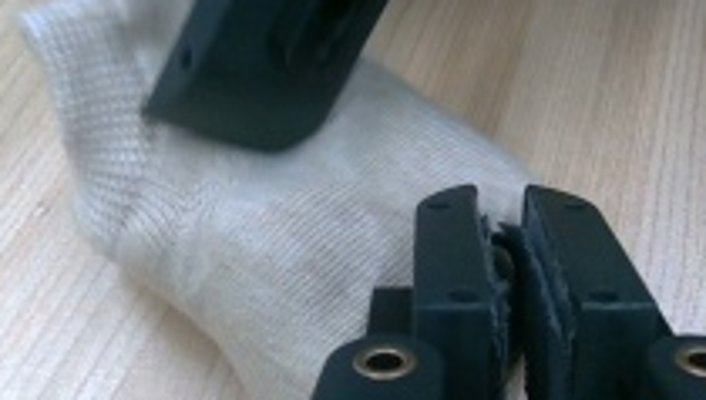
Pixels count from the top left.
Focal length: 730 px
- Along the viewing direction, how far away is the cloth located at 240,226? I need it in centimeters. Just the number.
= 10.4
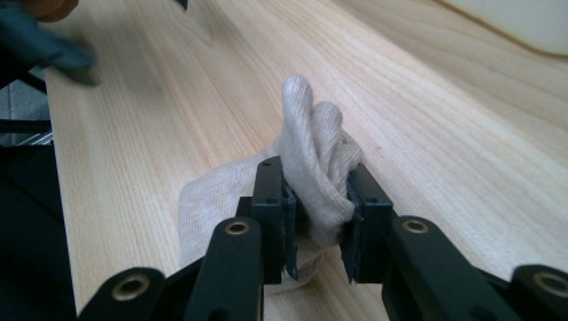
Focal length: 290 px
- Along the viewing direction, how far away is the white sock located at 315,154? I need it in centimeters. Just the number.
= 8.2
